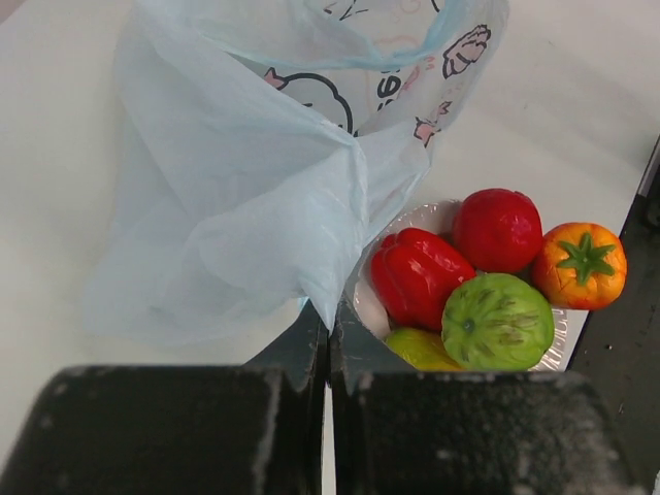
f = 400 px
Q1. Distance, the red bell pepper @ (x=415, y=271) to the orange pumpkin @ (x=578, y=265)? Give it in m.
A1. 0.138

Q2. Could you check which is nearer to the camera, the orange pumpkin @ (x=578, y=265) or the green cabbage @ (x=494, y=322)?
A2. green cabbage

